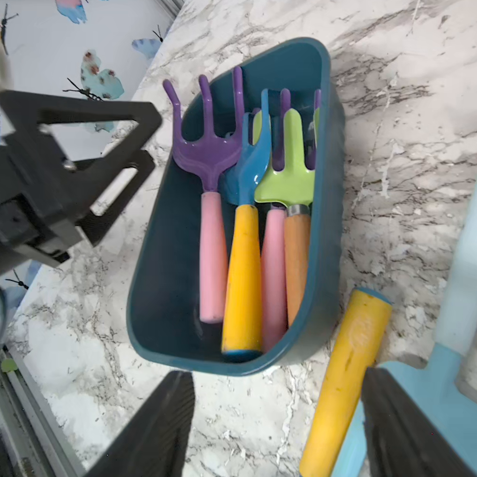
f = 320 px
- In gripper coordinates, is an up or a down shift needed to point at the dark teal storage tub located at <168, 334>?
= down
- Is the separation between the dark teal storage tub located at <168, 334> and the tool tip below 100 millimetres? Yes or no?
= no
